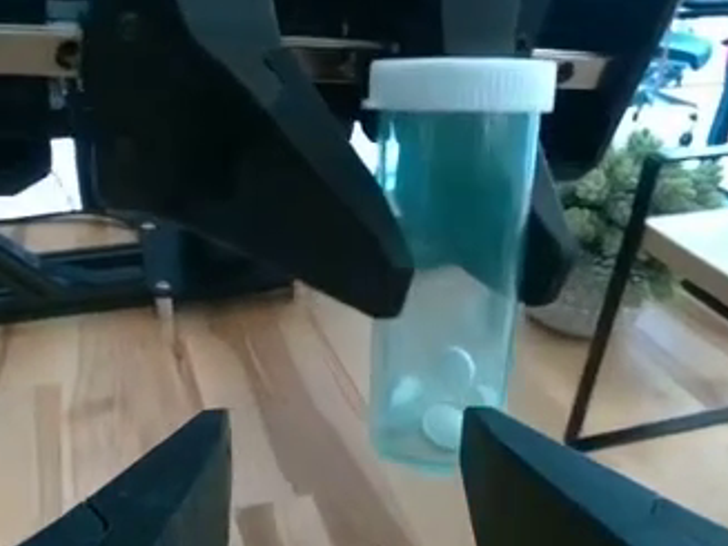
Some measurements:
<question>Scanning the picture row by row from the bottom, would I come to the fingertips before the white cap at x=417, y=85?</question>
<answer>Yes</answer>
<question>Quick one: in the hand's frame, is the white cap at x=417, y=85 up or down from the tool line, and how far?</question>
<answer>Up: 0.050 metres</answer>
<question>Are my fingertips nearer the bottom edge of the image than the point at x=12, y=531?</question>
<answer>No</answer>
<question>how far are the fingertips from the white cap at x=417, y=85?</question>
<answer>0.051 metres</answer>
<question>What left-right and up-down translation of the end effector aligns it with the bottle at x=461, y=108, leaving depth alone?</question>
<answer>Right: 0.013 metres / up: 0.047 metres</answer>
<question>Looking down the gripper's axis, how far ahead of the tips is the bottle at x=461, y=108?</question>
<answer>0.007 metres</answer>
